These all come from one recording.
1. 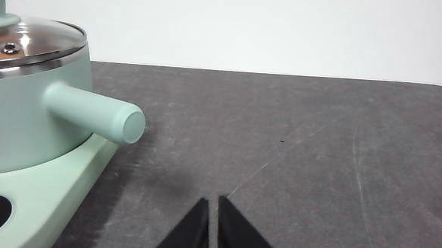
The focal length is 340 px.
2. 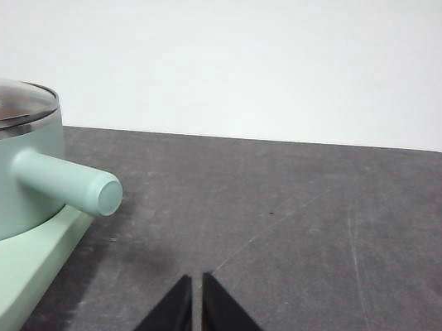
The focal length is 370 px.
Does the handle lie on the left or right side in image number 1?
left
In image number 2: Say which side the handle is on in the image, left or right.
left
